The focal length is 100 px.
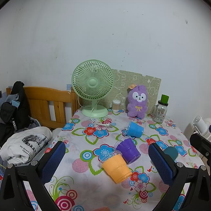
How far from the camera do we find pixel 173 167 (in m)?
0.056

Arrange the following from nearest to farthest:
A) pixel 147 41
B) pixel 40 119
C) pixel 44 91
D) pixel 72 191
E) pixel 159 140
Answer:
pixel 72 191 < pixel 159 140 < pixel 147 41 < pixel 44 91 < pixel 40 119

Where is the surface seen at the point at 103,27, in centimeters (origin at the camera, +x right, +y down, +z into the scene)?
(-1.4, -55.0, 54.1)

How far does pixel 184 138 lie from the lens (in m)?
0.438

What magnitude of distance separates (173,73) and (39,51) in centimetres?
108.6

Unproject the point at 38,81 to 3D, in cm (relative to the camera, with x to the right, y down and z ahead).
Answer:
(-58.4, -21.6, 70.9)

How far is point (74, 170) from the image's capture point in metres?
0.252

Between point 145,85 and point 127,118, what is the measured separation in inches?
10.40

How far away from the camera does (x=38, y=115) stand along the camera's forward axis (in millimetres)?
787

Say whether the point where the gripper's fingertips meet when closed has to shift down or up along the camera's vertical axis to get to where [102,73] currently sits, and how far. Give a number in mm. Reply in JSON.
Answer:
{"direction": "up", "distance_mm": 201}

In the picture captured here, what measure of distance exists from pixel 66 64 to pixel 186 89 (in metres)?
0.978

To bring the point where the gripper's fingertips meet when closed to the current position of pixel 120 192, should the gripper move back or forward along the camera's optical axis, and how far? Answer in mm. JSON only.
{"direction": "forward", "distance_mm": 66}

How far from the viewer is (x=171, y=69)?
1.967ft

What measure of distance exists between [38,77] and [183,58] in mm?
1209

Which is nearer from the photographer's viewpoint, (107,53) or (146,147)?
(146,147)

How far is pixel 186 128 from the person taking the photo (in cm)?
74.5

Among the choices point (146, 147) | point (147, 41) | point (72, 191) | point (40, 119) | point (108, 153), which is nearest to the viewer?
point (72, 191)

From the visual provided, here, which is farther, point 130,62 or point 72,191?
point 130,62

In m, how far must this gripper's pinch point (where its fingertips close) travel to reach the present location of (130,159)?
0.208

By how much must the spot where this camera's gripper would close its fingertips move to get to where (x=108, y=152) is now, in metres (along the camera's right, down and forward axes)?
(0.010, 0.129, 0.216)

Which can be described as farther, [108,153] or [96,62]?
[96,62]

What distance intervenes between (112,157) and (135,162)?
0.404 feet

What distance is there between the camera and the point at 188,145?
1.239 feet

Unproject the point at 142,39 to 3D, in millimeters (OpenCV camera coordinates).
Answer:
(251, -467, 551)

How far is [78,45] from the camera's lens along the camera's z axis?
599 millimetres

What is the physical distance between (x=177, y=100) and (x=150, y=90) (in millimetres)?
269

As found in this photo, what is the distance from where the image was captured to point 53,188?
17.3 centimetres
